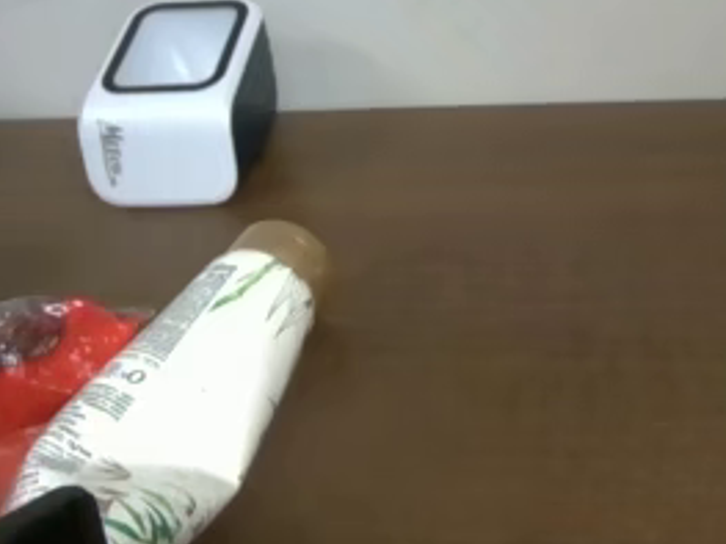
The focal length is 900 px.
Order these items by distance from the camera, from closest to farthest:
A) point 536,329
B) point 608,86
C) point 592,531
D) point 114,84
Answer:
point 592,531
point 536,329
point 114,84
point 608,86

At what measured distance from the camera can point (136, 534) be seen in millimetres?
286

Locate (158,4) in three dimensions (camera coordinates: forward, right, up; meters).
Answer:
(0.595, -0.127, 0.172)

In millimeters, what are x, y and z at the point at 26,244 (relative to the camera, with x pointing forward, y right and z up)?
(541, -182, 17)

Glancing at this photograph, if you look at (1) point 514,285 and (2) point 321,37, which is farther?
(2) point 321,37

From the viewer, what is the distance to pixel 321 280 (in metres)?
0.425

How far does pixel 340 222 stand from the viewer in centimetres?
51.1

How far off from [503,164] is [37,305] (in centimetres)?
27.7

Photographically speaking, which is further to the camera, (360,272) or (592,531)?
(360,272)

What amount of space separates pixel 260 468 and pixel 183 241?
0.192 metres

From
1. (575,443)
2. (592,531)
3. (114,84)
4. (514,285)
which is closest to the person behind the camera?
(592,531)

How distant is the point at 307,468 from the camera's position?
13.95 inches

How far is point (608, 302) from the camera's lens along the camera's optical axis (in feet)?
1.347

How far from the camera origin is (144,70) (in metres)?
0.552

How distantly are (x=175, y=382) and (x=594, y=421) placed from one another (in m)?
0.156

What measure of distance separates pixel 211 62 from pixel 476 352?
25.8 cm

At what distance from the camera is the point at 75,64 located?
68.3 centimetres

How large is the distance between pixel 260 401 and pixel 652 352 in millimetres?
163

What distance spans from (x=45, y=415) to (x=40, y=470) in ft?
0.193

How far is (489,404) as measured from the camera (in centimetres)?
36.6

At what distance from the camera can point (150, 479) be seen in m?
0.305

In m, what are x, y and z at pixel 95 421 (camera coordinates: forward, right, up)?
(0.323, -0.086, -0.049)

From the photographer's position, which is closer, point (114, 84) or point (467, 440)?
point (467, 440)
